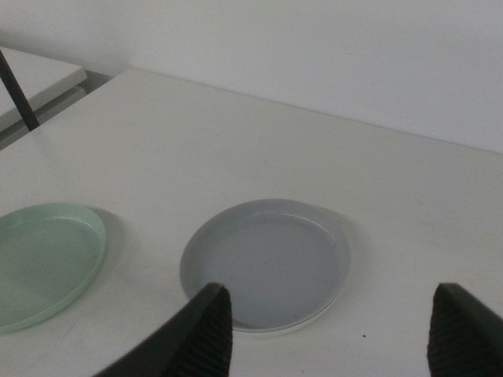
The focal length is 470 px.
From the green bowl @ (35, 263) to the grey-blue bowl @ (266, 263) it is 27.8 cm.
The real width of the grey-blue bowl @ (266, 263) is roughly 18.3 cm.
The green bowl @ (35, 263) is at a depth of 56.3 cm.
